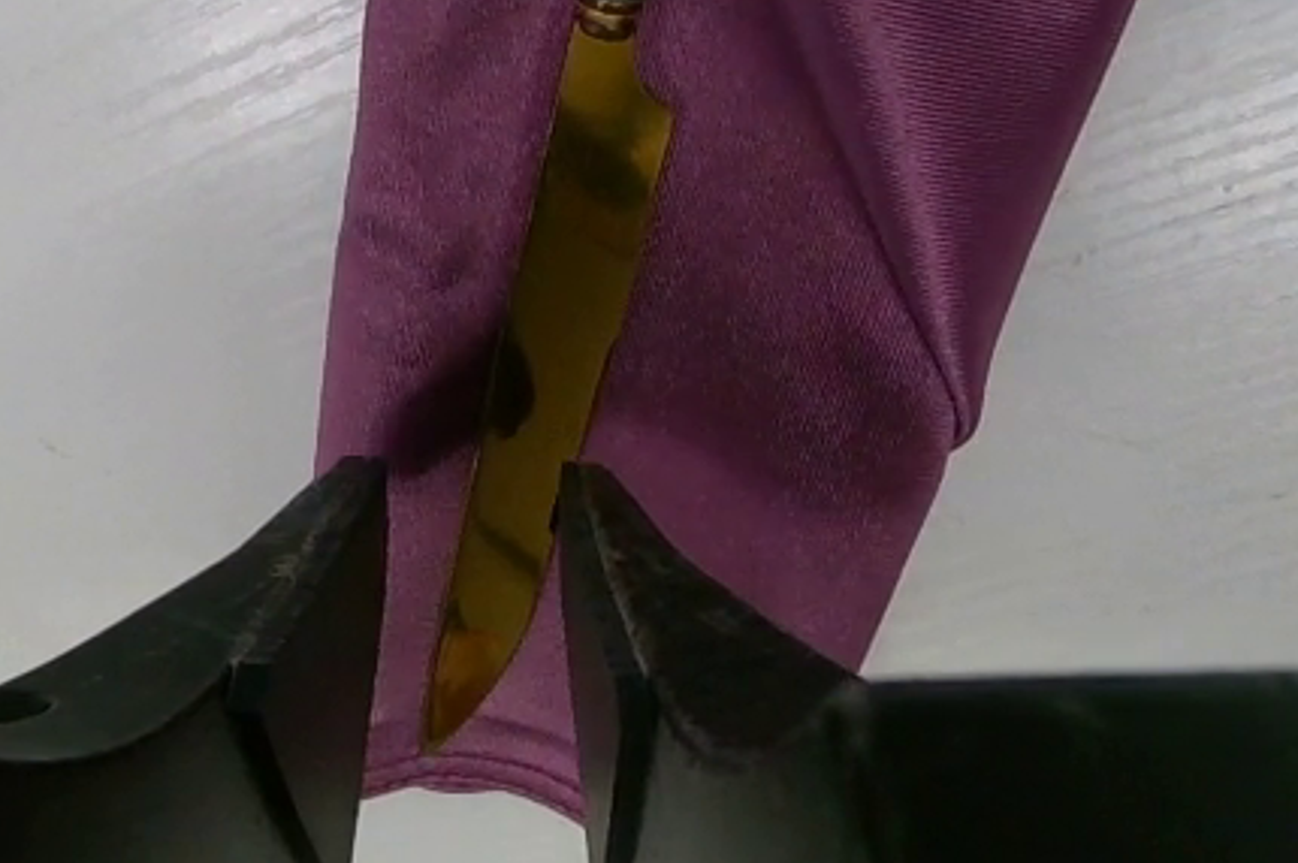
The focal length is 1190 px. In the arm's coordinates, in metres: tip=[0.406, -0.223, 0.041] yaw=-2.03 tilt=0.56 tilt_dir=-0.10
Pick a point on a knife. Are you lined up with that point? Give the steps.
Knife: at (605, 155)
Spot straight below the gripper: (495, 431)
Error right in the image ≈ 0.014 m
Error up in the image ≈ 0.039 m
Image right, in the arm's axes = (cos(yaw), sin(yaw)) = (cos(-2.03), sin(-2.03)) = (-0.443, -0.896)
Image up, in the arm's axes = (-sin(yaw), cos(yaw)) = (0.896, -0.443)
Move = error right × image right + error up × image up = 0.014 × (-0.443, -0.896) + 0.039 × (0.896, -0.443) = (0.029, -0.030) m
Target = tip + move = (0.406, -0.223) + (0.029, -0.030) = (0.435, -0.253) m
Length of the move = √(0.029² + (-0.030)²) = 0.042 m
Lined up (within 0.02 m)? 0.042 ≥ 0.02, so no
